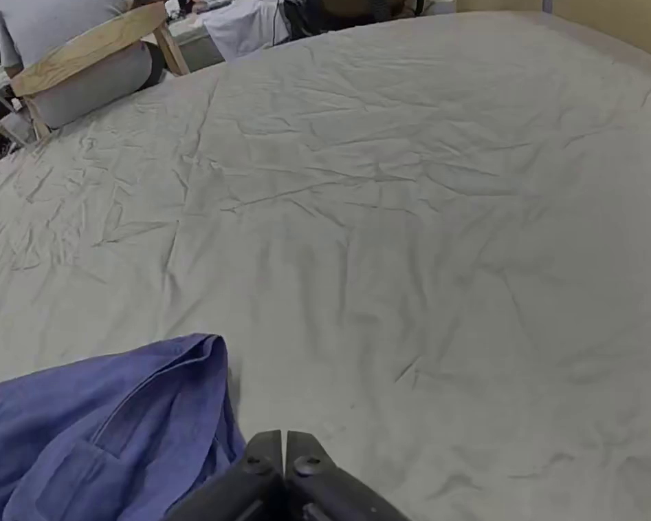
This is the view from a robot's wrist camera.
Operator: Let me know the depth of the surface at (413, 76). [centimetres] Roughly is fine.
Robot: Approximately 61 centimetres
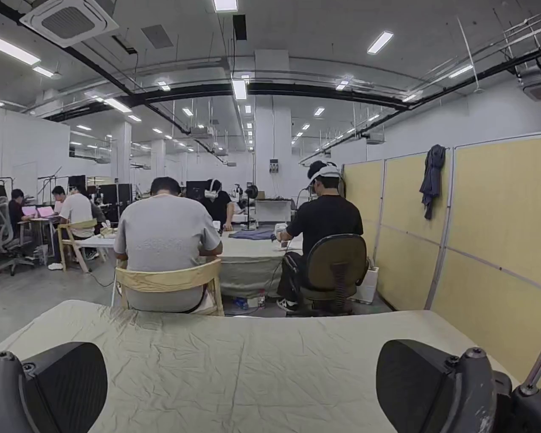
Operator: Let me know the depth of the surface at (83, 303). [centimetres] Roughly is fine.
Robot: Approximately 95 centimetres
